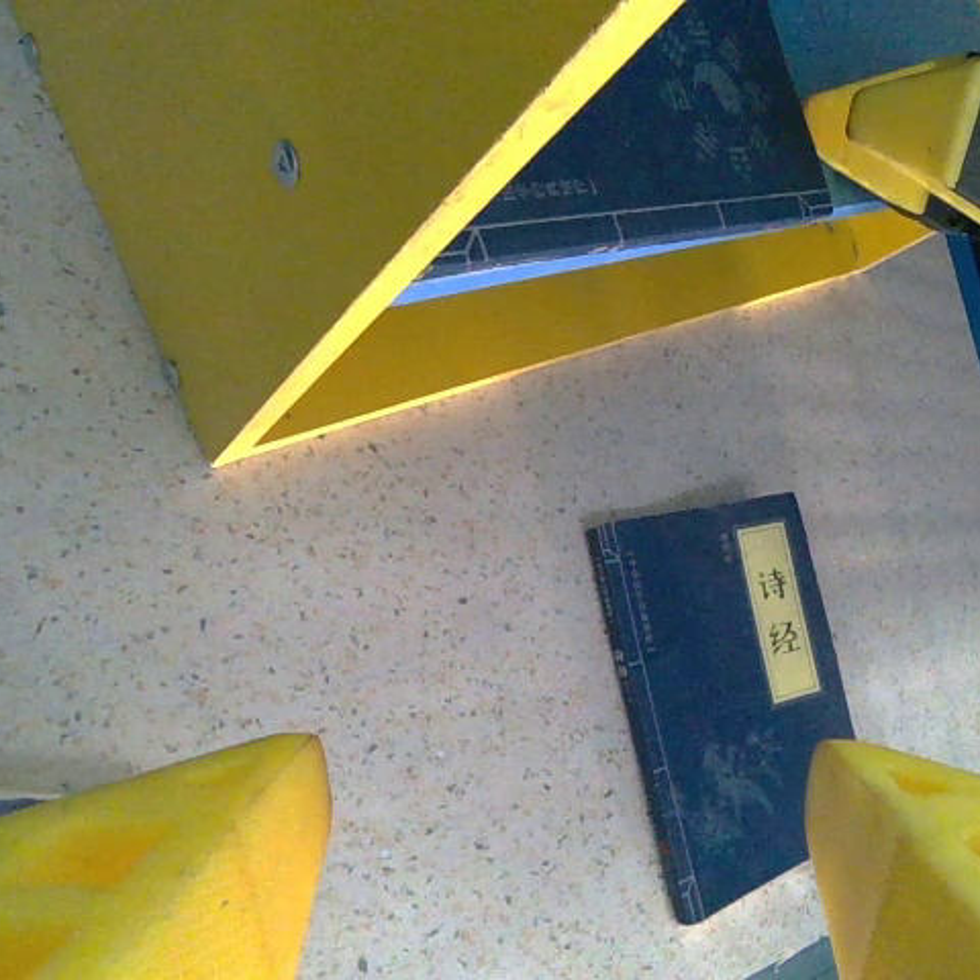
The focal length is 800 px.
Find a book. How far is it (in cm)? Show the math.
Pixel: (715, 621)
Opposite edges: (690, 512), (775, 875)
Size in the image = √((775 - 690)² + (875 - 512)²) = 373 px
Real size ≈ 18.2 cm
Depth = focal length × real size / size in the image = 800 × 18.2 / 373 = 39.0 cm
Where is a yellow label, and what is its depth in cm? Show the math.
Pixel: (766, 550)
Opposite edges: (759, 524), (797, 696)
Size in the image = √((797 - 759)² + (696 - 524)²) = 176 px
Real size ≈ 9.2 cm
Depth = focal length × real size / size in the image = 800 × 9.2 / 176 = 41.8 cm
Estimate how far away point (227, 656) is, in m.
0.278
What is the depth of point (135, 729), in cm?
25.6
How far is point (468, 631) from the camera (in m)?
0.335
